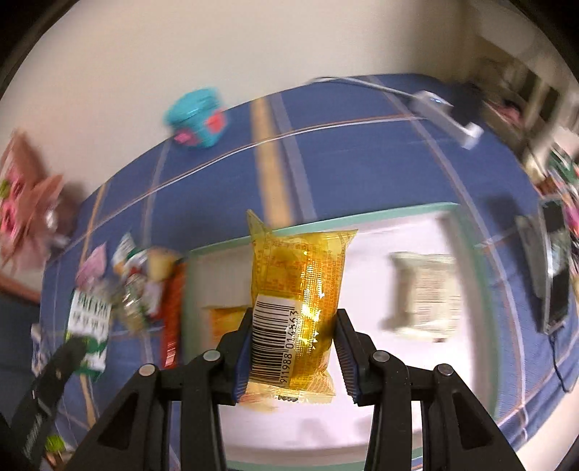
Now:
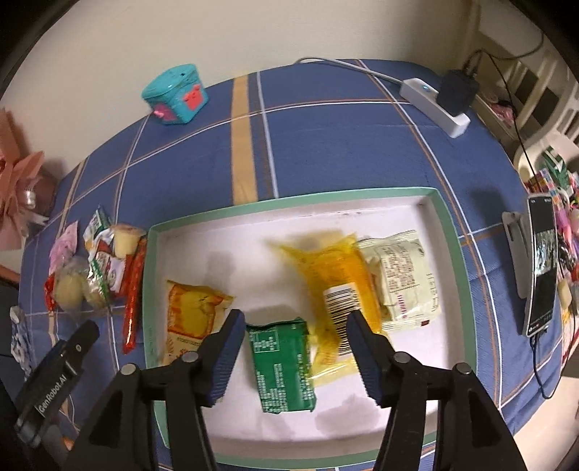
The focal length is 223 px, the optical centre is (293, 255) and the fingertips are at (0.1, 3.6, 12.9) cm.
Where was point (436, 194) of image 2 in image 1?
[457, 208]
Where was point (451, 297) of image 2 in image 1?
[474, 303]
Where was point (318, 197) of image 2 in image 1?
[353, 219]
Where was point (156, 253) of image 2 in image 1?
[197, 277]
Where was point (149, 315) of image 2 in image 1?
[191, 338]
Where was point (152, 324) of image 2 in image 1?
[194, 345]
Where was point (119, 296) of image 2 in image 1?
[156, 319]
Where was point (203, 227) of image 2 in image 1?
[244, 250]
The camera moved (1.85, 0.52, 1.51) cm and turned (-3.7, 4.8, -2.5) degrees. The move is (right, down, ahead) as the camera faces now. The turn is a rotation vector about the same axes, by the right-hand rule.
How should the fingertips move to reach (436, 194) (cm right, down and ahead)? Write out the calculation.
Match in image 1: (457, 208)
Lens distortion: too large to triangulate
Depth ≈ 17.3 cm
Right of the camera ≈ 13.5 cm
Down from the camera ≈ -5.8 cm
From the fingertips = (right, down, depth) - fingertips = (13.5, -5.8, 17.3) - (0.1, 3.6, 12.9) = (13.4, -9.4, 4.4) cm
Between the fingers? no
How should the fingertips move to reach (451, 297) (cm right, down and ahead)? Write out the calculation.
Match in image 1: (474, 303)
Lens distortion: too large to triangulate
Depth ≈ 16.4 cm
Right of the camera ≈ 14.5 cm
Down from the camera ≈ 3.9 cm
From the fingertips = (right, down, depth) - fingertips = (14.5, 3.9, 16.4) - (0.1, 3.6, 12.9) = (14.4, 0.3, 3.5) cm
Between the fingers? no
